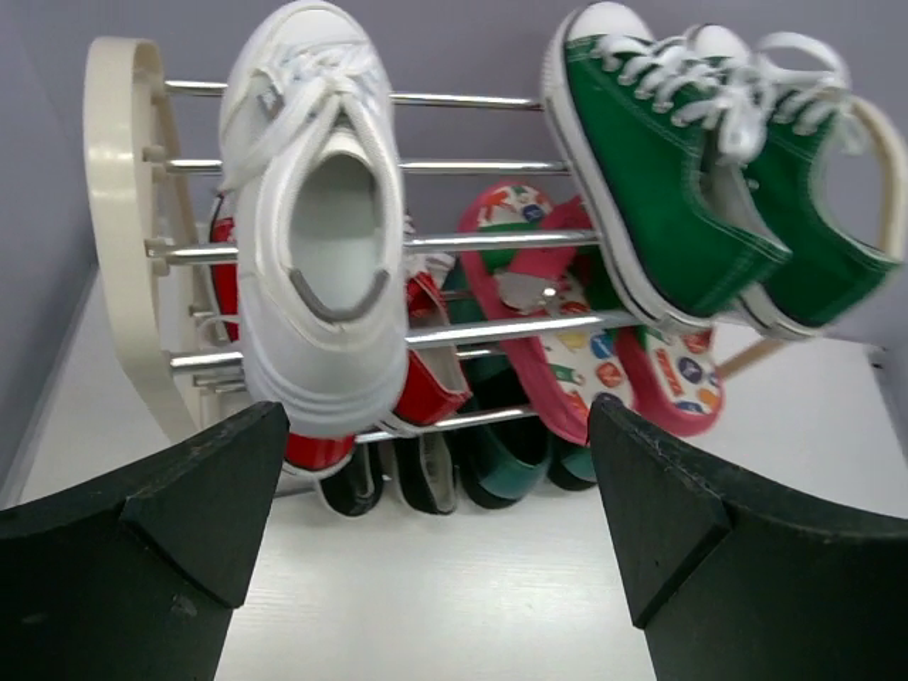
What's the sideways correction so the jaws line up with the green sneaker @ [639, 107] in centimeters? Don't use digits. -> eleven centimetres right
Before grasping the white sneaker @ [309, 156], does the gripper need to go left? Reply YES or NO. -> YES
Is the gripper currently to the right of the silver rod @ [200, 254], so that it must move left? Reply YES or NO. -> YES
